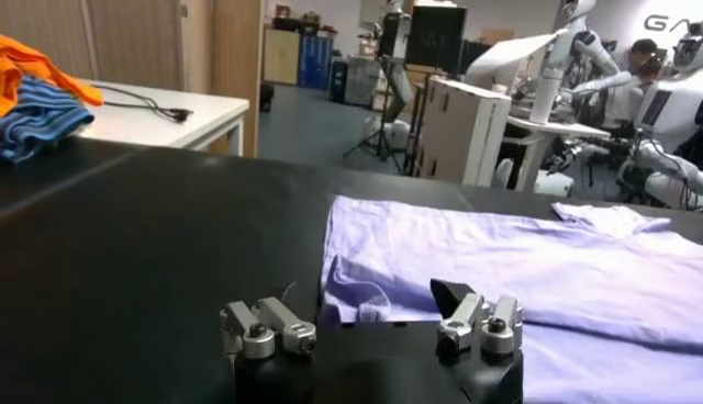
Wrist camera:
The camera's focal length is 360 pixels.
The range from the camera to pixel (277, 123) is 4.35 m.
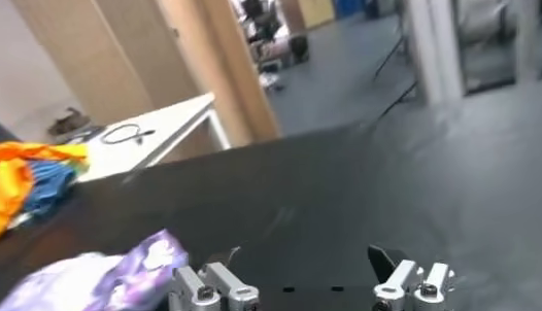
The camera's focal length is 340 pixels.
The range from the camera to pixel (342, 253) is 0.34 m.
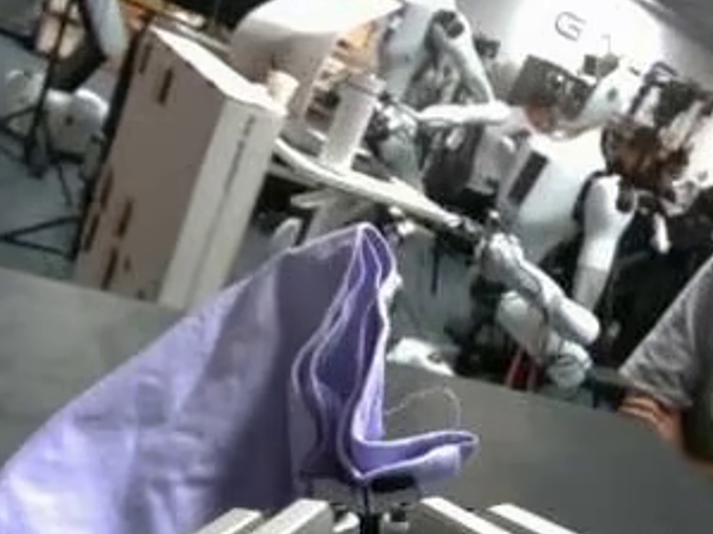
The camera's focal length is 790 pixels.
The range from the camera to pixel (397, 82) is 2.98 m.
